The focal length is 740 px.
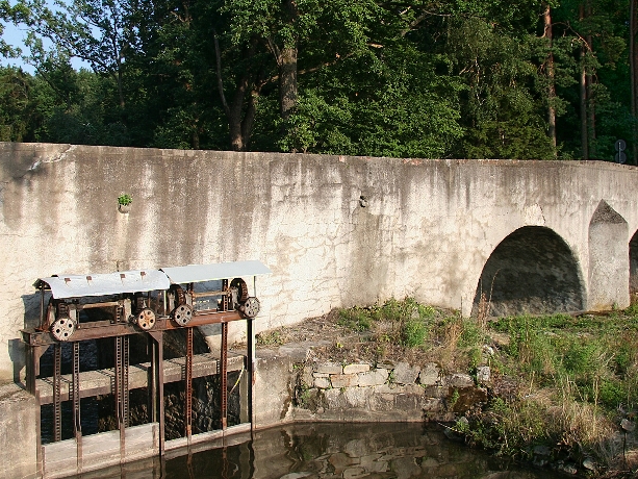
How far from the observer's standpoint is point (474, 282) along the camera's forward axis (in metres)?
13.0

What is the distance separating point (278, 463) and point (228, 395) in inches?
54.1

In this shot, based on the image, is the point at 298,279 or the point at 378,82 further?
the point at 378,82

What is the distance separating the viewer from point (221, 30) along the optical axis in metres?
20.1

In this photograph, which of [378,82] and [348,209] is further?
[378,82]

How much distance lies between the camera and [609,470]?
27.6 feet

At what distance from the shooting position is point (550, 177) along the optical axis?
14.0m

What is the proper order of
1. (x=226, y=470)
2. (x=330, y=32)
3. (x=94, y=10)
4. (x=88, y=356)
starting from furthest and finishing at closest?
(x=94, y=10)
(x=330, y=32)
(x=88, y=356)
(x=226, y=470)

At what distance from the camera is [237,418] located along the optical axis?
32.1 feet

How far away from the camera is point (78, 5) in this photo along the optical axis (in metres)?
31.2

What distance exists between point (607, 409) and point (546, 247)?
584 cm

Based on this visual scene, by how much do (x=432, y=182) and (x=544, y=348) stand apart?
3.29m

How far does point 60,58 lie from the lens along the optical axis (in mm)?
35916

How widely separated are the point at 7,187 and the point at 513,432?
6.70 metres

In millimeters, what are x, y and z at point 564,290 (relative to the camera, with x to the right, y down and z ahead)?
(4989, 1023, 15009)

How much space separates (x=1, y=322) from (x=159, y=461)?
2403mm

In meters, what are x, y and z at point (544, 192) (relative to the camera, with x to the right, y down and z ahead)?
(4.26, -0.89, 13.89)

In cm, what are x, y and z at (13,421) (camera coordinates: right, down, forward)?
(-316, 187, 783)

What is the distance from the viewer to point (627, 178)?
52.6 feet

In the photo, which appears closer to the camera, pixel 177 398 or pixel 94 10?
pixel 177 398

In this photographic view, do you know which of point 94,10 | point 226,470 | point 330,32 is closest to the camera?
point 226,470

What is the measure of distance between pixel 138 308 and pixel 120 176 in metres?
1.68

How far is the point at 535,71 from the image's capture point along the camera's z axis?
76.7 ft
